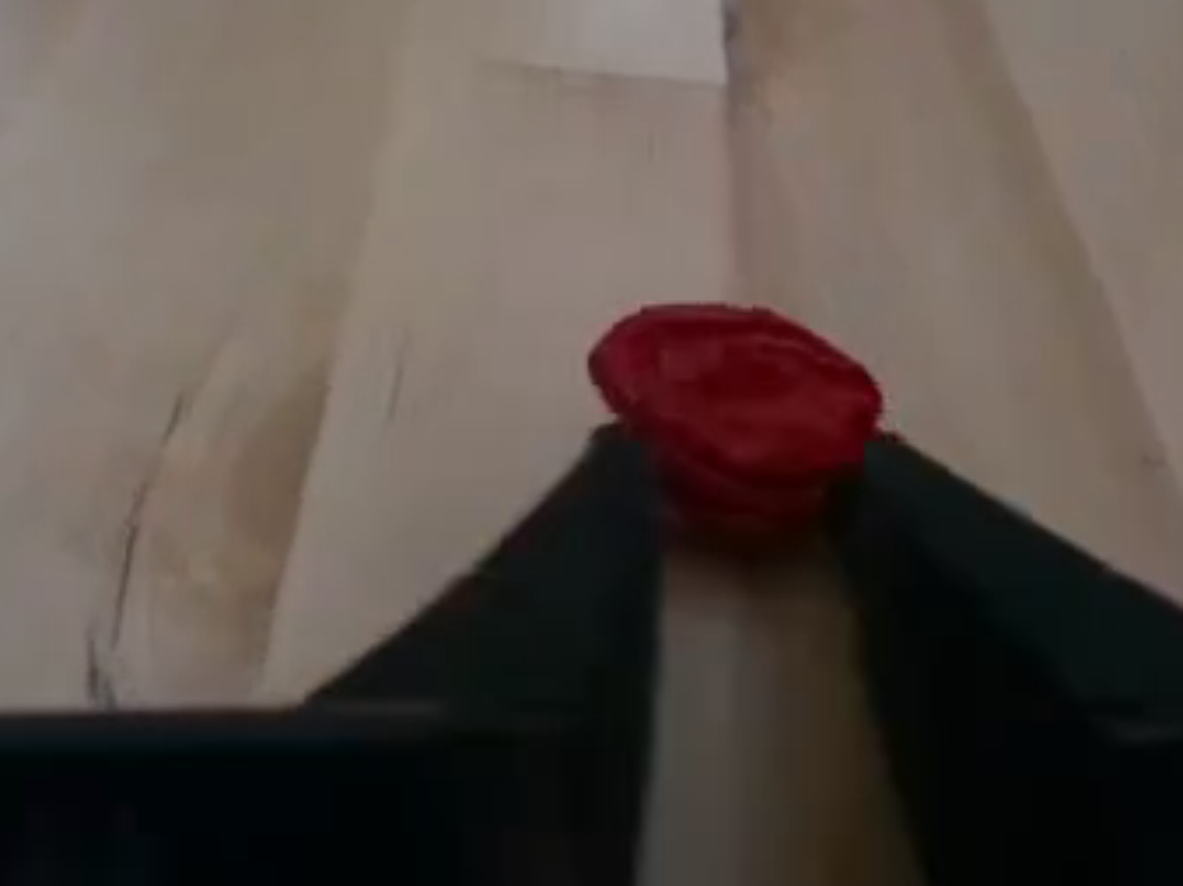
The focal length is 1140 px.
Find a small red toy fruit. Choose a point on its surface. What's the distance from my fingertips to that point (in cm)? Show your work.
Where the fingertips would meet: at (753, 496), depth ~ 11.0 cm
Small red toy fruit: at (733, 400), depth ~ 10.9 cm
Ahead = object depth - fingertip depth = 10.9 - 11.0 = -0.1 cm
Right of the fingertips ~ -0.2 cm
Down from the fingertips ~ -0.9 cm
Total distance = sqrt(ahead**2 + right**2 + down**2) = sqrt((-0.1)**2 + (-0.2)**2 + (-0.9)**2) = 0.9 cm
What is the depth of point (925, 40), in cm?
18.9
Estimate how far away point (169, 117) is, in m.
0.149
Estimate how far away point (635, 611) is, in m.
0.078
